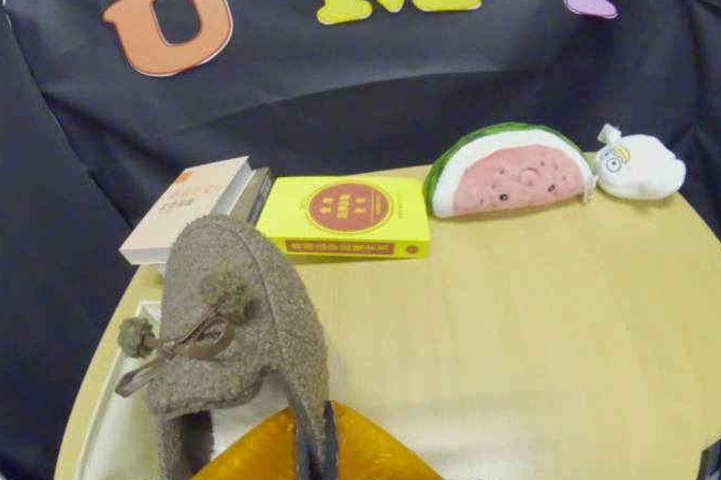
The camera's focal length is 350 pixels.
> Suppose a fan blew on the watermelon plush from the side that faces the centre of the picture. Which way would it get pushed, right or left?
Right
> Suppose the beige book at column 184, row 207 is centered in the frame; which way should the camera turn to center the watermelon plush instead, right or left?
Right
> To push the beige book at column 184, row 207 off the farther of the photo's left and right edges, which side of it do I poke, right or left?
Left
